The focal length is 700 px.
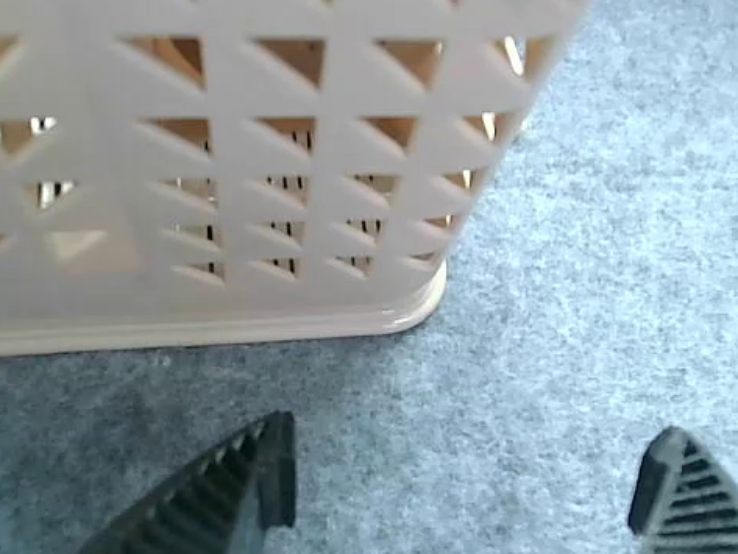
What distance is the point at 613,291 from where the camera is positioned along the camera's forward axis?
0.201 metres

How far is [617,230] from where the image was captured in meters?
0.210

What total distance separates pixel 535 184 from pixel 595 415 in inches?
2.76

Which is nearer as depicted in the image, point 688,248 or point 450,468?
point 450,468

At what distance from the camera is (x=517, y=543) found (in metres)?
0.167

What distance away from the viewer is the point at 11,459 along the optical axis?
0.159 metres

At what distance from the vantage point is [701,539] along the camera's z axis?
0.296ft

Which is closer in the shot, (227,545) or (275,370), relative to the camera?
(227,545)

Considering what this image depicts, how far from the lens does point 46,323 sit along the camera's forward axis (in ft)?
0.543

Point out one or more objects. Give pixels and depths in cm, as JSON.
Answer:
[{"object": "grey counter", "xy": [535, 353], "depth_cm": 18.9}]

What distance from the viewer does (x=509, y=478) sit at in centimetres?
17.3

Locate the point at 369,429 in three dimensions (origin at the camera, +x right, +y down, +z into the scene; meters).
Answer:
(0.000, 0.038, 0.173)

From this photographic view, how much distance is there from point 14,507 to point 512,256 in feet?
0.461

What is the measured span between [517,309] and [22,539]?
13.3cm

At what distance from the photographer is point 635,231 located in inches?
8.28

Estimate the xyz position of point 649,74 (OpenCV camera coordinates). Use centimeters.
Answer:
(9.3, -6.7, 23.8)

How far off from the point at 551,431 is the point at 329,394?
0.188 feet

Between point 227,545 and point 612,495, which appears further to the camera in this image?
point 612,495
